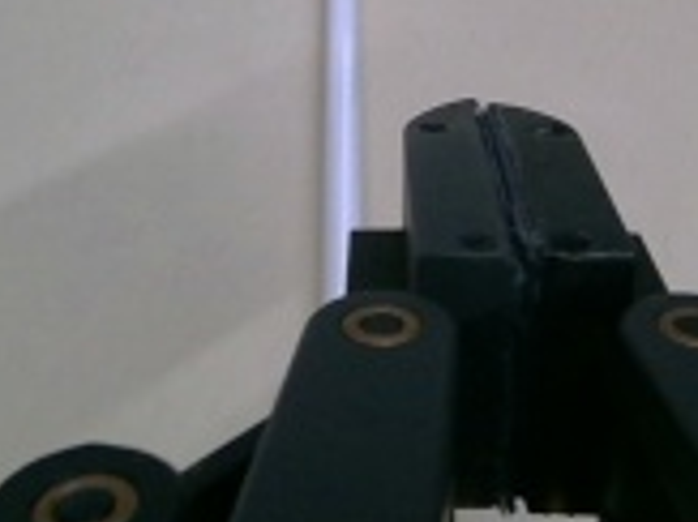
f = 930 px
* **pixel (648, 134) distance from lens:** 161mm
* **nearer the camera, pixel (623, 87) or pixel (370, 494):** pixel (370, 494)
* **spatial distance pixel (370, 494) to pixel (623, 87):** 124mm
